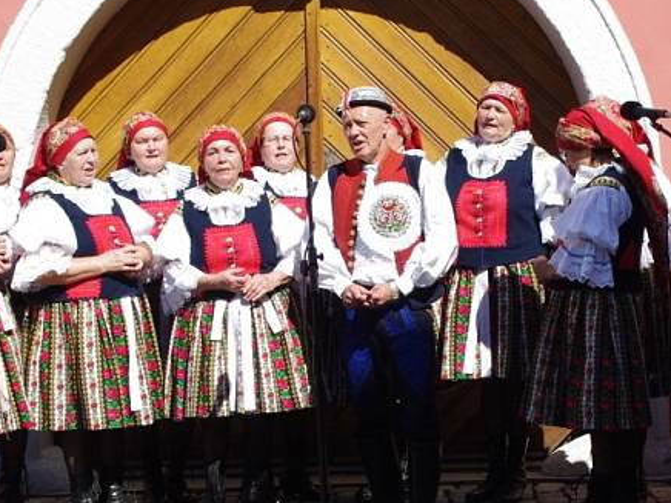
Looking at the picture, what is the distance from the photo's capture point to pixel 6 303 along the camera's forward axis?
6.36 meters

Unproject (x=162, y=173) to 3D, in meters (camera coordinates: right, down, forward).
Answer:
(-0.78, -0.35, 6.89)

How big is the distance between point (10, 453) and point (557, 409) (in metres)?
2.53

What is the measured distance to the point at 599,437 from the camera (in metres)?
6.00

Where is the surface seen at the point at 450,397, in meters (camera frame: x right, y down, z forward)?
(0.59, 0.75, 7.83)

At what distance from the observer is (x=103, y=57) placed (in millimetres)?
7986

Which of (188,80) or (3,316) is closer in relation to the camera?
(3,316)

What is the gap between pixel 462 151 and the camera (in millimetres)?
6784

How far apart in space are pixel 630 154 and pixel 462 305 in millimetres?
1150

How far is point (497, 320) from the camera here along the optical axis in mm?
6600

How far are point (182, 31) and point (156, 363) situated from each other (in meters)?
2.16

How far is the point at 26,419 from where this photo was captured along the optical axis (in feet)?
20.7

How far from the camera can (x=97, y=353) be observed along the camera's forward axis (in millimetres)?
6359

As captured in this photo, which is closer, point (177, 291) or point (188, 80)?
point (177, 291)

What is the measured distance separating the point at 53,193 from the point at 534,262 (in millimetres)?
2064

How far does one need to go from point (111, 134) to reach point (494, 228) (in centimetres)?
234

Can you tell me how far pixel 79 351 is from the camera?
6.34m

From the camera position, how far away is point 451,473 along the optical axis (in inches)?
302

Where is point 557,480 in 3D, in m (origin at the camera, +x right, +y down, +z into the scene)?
(1.08, 1.11, 7.35)

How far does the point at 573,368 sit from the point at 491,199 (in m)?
1.03

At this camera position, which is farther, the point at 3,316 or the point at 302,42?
the point at 302,42
